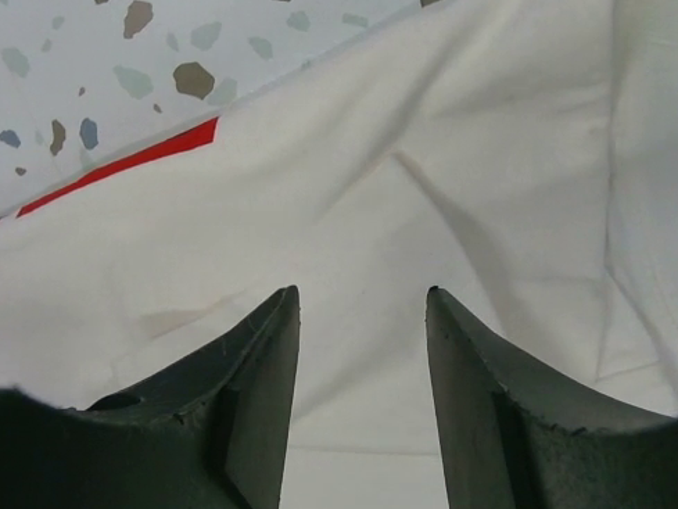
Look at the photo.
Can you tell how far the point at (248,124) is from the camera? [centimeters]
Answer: The camera is 23.8 cm from the point at (248,124).
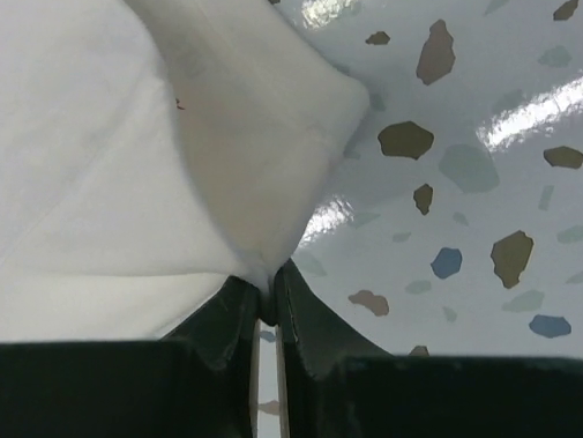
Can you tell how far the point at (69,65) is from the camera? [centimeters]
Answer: The camera is 20.9 cm from the point at (69,65).
